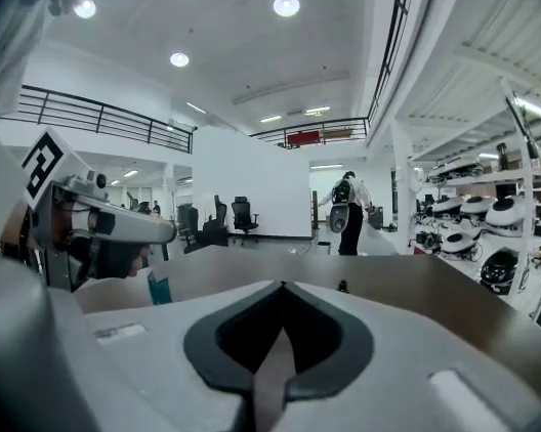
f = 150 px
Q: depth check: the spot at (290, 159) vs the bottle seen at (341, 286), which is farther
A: The spot at (290, 159).
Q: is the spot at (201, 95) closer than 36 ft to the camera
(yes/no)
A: Yes.
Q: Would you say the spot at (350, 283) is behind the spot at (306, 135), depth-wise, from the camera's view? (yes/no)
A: No.
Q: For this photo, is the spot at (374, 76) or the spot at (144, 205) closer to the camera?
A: The spot at (144, 205).
